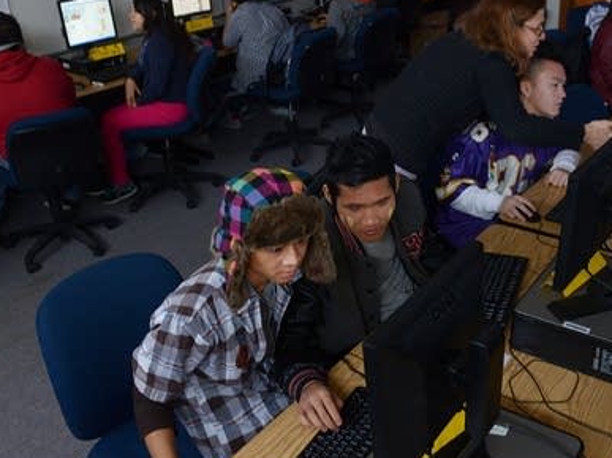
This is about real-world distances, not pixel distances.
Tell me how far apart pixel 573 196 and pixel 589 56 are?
280 cm

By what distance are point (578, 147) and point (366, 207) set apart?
1.03 m

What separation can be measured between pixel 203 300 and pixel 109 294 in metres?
0.42

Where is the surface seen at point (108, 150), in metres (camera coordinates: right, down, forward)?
(-1.08, -0.43, 4.25)

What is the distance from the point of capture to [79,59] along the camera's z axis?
14.6ft

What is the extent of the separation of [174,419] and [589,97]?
2.33m

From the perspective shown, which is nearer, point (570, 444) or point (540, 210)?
point (570, 444)

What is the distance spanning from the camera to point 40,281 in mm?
3531

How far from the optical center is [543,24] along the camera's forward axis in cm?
234

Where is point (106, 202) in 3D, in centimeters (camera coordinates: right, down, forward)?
(-111, -15, 432)

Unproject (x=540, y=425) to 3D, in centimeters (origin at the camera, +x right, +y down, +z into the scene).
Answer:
(42, 35, 134)

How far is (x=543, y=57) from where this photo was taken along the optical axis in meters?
2.49

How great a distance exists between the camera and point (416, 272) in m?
1.90

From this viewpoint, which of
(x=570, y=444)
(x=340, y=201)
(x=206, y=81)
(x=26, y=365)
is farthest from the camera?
(x=206, y=81)

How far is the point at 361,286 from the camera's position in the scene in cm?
184

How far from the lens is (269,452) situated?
57.1 inches

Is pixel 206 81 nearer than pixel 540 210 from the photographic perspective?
No

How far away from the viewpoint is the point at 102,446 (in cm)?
179

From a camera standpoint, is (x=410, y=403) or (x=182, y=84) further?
(x=182, y=84)

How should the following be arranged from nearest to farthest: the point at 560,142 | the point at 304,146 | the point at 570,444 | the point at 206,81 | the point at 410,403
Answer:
the point at 410,403 < the point at 570,444 < the point at 560,142 < the point at 206,81 < the point at 304,146

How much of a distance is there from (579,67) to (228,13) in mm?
2442

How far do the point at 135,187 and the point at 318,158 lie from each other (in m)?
1.15

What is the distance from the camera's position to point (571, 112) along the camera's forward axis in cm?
311
